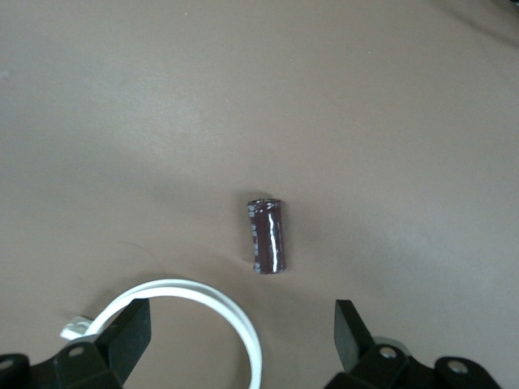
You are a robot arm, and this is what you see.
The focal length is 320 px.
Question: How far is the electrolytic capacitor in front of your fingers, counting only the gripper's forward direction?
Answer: I'd say 0.102 m.

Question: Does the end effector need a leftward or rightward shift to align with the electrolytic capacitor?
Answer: It's right for the electrolytic capacitor.

